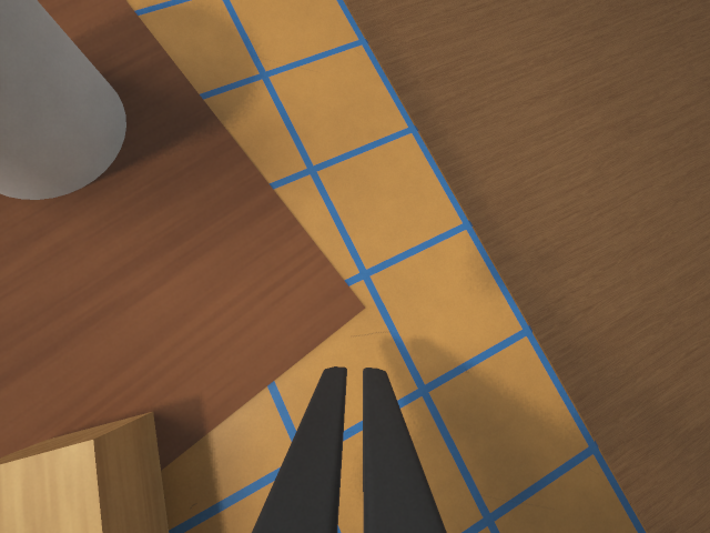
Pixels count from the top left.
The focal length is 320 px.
Q1. Note to self: check how much farther the spot at column 605, row 154 is from the camera than the spot at column 455, row 375.
A1. 999 millimetres.

Q2. I need to know: is the spot at column 262, row 400 nearer the camera than the spot at column 466, row 232 is? (Y/N)
A2. Y.

Q3. Between the spot at column 198, row 369 and the spot at column 695, row 351, how much farther out is the latter?
A3. 895 millimetres.

Q4. The spot at column 466, row 232 to the spot at column 605, row 154, how far?
A4. 1344 millimetres.

Q5. What's the 3D distance the spot at column 161, row 211 to the spot at column 695, row 351?
A5. 1502 millimetres.

Q6. I want to know how far the spot at column 161, row 211 is from the camera.
A6. 152 millimetres.

